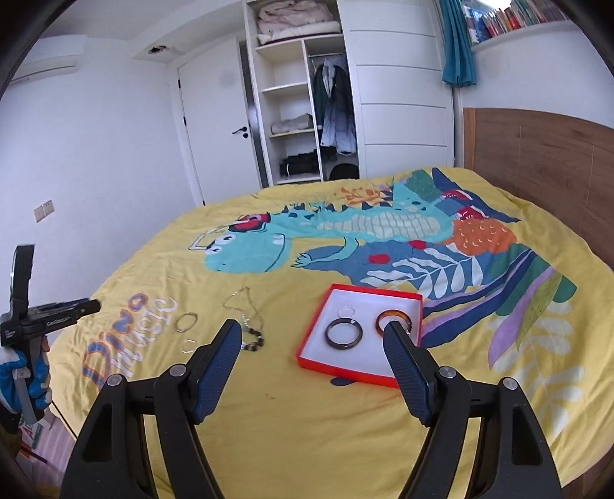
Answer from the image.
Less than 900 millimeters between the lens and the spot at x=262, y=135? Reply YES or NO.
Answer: NO
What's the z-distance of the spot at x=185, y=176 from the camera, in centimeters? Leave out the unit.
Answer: 225.9
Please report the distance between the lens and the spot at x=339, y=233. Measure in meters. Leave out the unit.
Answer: 0.796
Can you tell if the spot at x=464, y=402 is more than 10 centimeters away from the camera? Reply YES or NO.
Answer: NO
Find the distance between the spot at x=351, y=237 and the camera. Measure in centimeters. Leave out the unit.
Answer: 76.7
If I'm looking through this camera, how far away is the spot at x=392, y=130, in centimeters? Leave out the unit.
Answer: 138.8
